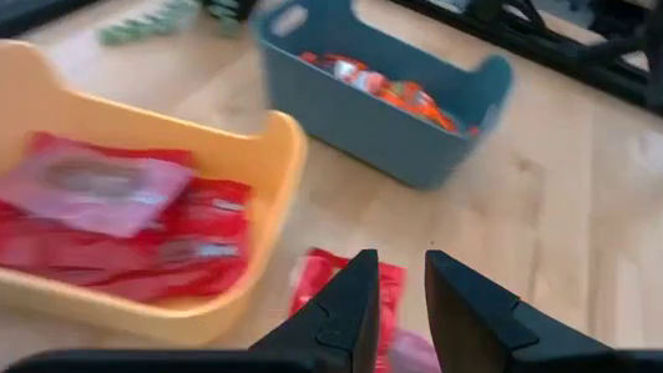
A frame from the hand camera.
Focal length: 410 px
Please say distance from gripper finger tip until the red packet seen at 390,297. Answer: 6.4 in
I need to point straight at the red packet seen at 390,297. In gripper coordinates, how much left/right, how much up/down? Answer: 0.1 in right and 3.8 in down
